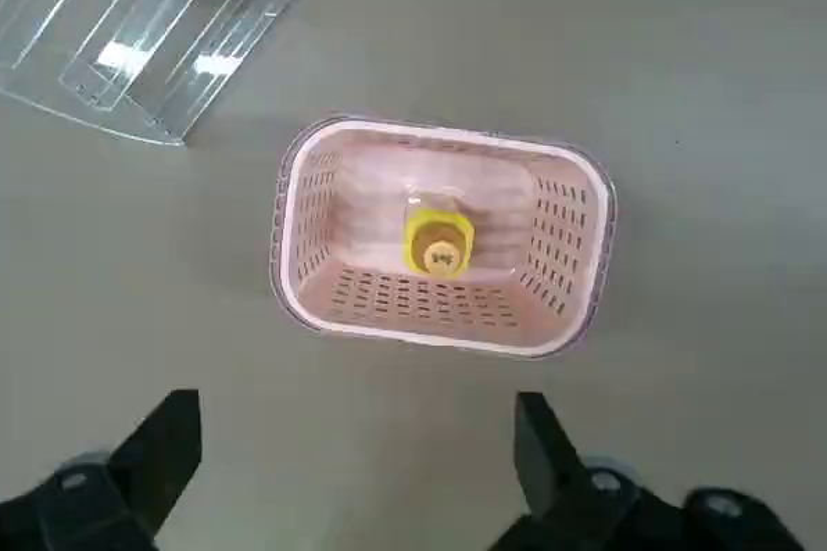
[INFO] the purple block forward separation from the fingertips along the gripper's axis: not in frame
[INFO] cap position in the image: (439, 249)
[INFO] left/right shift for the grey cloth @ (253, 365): not visible
